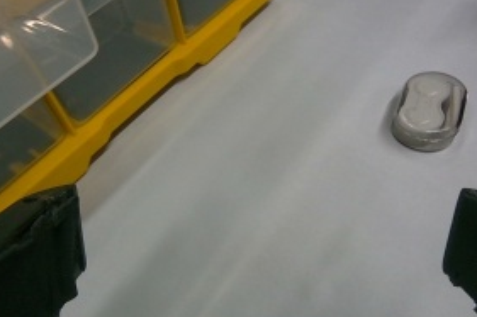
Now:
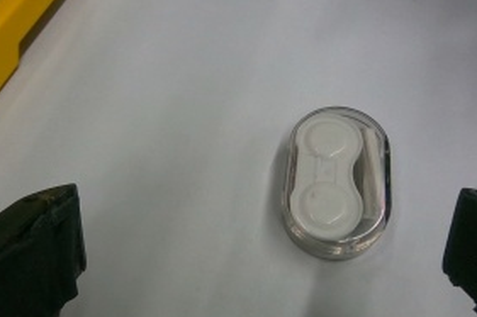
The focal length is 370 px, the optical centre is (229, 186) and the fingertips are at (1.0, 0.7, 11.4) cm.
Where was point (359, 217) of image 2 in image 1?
[440, 123]
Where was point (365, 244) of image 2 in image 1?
[442, 141]
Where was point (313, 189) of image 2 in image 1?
[414, 108]
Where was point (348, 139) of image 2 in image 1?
[442, 89]
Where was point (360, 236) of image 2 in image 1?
[440, 131]
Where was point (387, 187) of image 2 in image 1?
[461, 113]
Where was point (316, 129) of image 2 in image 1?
[422, 81]
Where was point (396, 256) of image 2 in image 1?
[460, 155]
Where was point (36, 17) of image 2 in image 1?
[253, 12]
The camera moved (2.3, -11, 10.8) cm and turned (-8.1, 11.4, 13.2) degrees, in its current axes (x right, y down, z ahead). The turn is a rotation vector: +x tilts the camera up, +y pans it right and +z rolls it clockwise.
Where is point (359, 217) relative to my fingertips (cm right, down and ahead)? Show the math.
In image 1: (440, 123)
Lens distortion: small
Corrected for the turn = (440, 123) rotated by (8.1, -11.4, -13.2) degrees = (334, 38)
Disparity in y = 38 − 217 = -179 px
Pixels from centre = 38 − 186 = -148 px
Depth = (focal length × move down − pixels from centre × move ahead) / disparity = (370 × (-11) − (-148) × 10.8) / (-179) = (-4070 − (-1598.4)) / (-179) = -2471.6 / (-179) = 13.8 cm
Right of the camera = (x − centre x) × depth / focal length = (359 − 229) × 13.8 / 370 = 4.8 cm
Down from the camera = (y − centre y) × depth / focal length = (217 − 186) × 13.8 / 370 = 1.2 cm
From the fingertips = (right, down, depth) − fingertips = (4.8, 1.2, 13.8) − (1.0, 0.7, 11.4) = (3.8, 0.5, 2.4) cm
Between the fingers? no
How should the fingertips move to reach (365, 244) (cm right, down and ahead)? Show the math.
In image 1: (442, 141)
Lens distortion: small
Corrected for the turn = (442, 141) rotated by (8.1, -11.4, -13.2) degrees = (339, 56)
Disparity in y = 56 − 244 = -188 px
Pixels from centre = 56 − 186 = -130 px
Depth = (focal length × move down − pixels from centre × move ahead) / disparity = (370 × (-11) − (-130) × 10.8) / (-188) = (-4070 − (-1404)) / (-188) = -2666 / (-188) = 14.2 cm
Right of the camera = (x − centre x) × depth / focal length = (365 − 229) × 14.2 / 370 = 5.2 cm
Down from the camera = (y − centre y) × depth / focal length = (244 − 186) × 14.2 / 370 = 2.2 cm
From the fingertips = (right, down, depth) − fingertips = (5.2, 2.2, 14.2) − (1.0, 0.7, 11.4) = (4.2, 1.5, 2.8) cm
Between the fingers? no
